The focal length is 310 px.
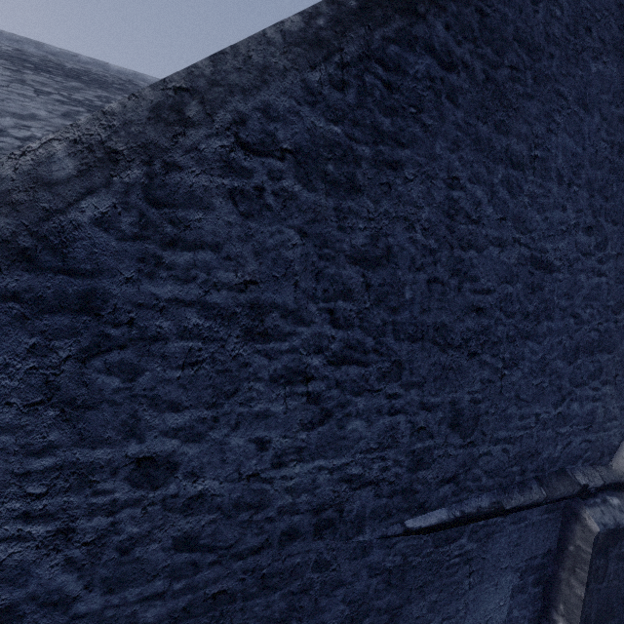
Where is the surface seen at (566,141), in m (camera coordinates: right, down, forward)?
(2.31, -1.54, 2.83)

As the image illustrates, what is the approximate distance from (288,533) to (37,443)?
1515mm

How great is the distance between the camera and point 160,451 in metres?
1.64

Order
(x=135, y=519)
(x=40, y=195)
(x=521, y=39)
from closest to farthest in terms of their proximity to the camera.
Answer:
(x=40, y=195), (x=135, y=519), (x=521, y=39)

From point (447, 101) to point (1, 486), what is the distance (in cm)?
335

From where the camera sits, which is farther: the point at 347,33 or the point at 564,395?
the point at 564,395

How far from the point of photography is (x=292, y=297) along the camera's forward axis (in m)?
1.87

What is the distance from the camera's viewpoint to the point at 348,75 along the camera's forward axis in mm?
1877

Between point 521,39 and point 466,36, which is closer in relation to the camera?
point 466,36

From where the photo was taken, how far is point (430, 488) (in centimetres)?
256

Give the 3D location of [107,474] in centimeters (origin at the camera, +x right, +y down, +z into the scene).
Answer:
(-102, 81, 155)

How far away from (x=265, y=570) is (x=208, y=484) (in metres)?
0.78

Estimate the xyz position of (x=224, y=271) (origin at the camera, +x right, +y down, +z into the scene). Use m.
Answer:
(-0.47, -0.22, 1.69)

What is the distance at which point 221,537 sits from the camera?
1.85 m

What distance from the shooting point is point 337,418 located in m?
2.09

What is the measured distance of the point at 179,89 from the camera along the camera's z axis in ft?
5.16

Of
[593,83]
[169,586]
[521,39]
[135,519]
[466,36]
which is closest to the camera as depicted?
[135,519]

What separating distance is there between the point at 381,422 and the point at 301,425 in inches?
24.9

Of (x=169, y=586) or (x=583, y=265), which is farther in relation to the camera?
(x=583, y=265)

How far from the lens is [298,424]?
1973 mm

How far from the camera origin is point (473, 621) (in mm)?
3008

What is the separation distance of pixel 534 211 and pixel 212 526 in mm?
3436

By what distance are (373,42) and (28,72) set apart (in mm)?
6937
